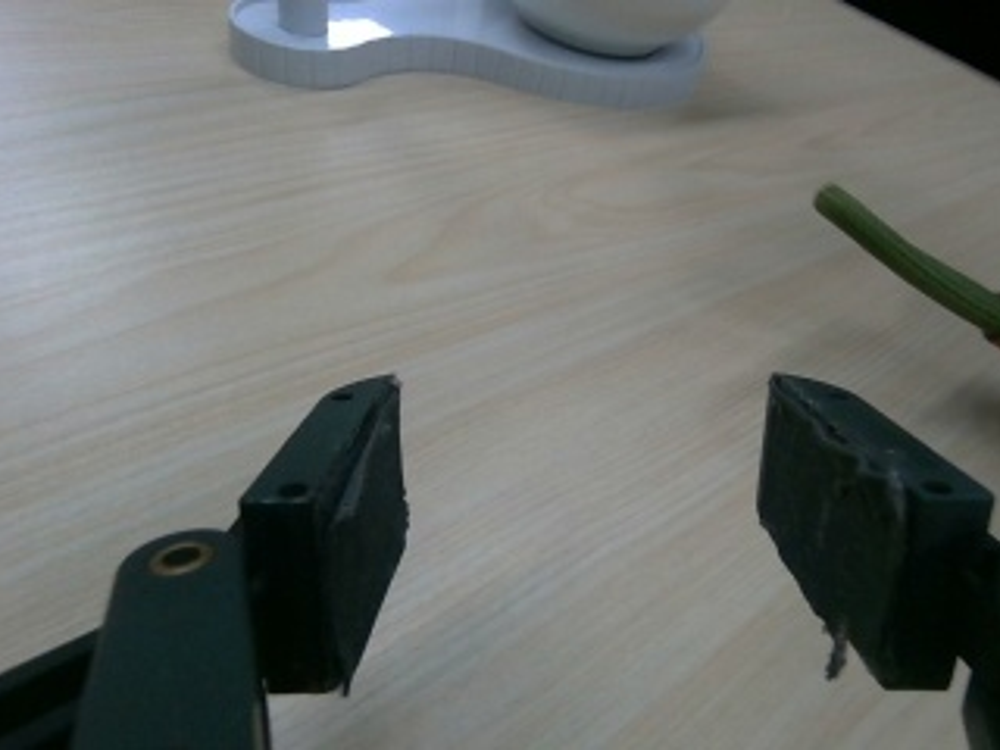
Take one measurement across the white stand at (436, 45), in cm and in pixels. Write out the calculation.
Physical size ≈ 22.1 cm
Edges: (231, 32), (702, 63)
Apparent size = √((702 − 231)² + (63 − 32)²) = 472 px
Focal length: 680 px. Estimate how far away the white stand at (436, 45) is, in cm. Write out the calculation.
Depth = focal length × physical size / apparent size = 680 × 22.1 / 472 = 31.8 cm
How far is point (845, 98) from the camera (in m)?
0.404
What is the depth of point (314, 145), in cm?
24.4
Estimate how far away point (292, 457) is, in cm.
7.7
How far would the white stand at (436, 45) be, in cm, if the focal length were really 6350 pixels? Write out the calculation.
Depth = focal length × physical size / apparent size = 6350 × 22.1 / 472 = 297.3 cm
